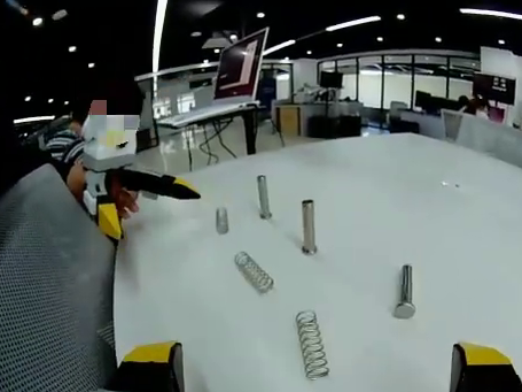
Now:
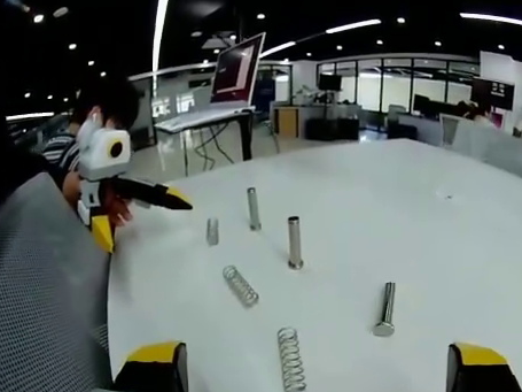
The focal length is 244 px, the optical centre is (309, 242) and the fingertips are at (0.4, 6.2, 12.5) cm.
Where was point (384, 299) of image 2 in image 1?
[403, 281]
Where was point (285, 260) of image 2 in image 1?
[298, 246]
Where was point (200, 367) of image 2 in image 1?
[201, 362]
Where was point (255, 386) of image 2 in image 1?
[272, 374]
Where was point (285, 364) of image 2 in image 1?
[305, 349]
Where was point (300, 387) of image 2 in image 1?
[322, 373]
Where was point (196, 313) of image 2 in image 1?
[208, 300]
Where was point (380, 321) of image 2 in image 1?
[401, 302]
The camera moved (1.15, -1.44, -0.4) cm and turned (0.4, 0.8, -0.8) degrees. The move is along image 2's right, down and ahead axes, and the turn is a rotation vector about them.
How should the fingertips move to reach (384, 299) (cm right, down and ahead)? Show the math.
In image 1: (403, 281)
Lens distortion: small
With the camera's turn undone = (403, 281) rotated by (-0.4, -0.8, 0.8) degrees = (399, 284)
Disparity in x = 399 - 384 = 15 px
Pixels from centre = 399 - 309 = 90 px
Depth = (focal length × move right - pixels from centre × move ahead) / disparity = (244 × 1.15 - 90 × (-0.4)) / 15 = (280.6 - (-36)) / 15 = 316.6 / 15 = 21.1 cm
Right of the camera ≈ 6.9 cm
Down from the camera ≈ 5.2 cm
From the fingertips = (right, down, depth) - fingertips = (6.9, 5.2, 21.1) - (0.4, 6.2, 12.5) = (6.5, -1.0, 8.6) cm
Would the fingertips close on that exact spot? no
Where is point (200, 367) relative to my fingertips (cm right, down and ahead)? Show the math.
In image 1: (201, 362)
Lens distortion: too large to triangulate
Estimated depth ≈ 16.1 cm
Right of the camera ≈ -8.6 cm
Down from the camera ≈ 9.9 cm
From the fingertips = (right, down, depth) - fingertips = (-8.6, 9.9, 16.1) - (0.4, 6.2, 12.5) = (-9.0, 3.7, 3.6) cm
Would the fingertips close on that exact spot? no
